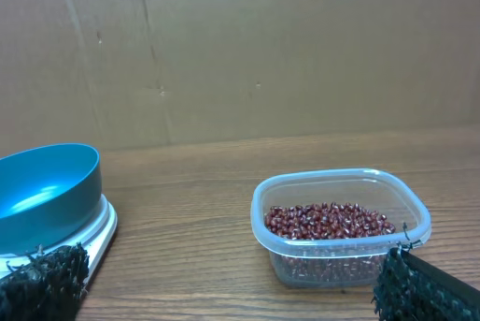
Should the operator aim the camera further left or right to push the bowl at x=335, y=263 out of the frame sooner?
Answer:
Left.
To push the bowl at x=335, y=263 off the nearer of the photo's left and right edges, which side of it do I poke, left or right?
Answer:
Left.
